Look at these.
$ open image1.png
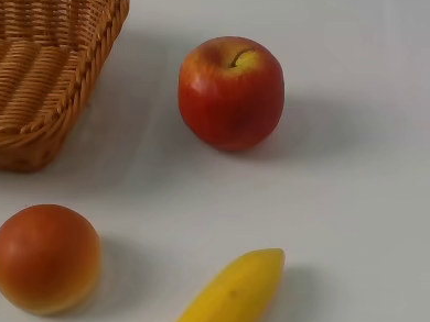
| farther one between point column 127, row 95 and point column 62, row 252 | point column 127, row 95 |
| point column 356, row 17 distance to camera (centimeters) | 63.4 |
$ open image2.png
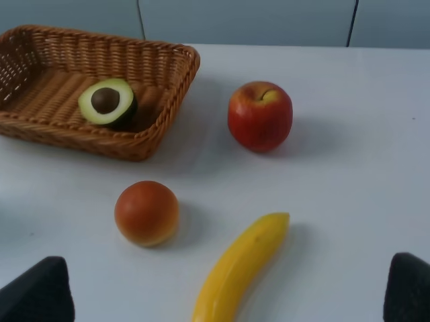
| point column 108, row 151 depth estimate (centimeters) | 48.6 |
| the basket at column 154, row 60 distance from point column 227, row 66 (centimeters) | 12.2 |
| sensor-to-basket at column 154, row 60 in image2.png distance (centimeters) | 58.1 |
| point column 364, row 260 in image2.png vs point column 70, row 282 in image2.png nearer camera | point column 70, row 282 in image2.png |
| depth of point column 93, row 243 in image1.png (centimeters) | 41.7 |
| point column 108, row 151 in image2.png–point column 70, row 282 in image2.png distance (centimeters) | 39.7 |
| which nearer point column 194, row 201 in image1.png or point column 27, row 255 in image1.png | point column 27, row 255 in image1.png |
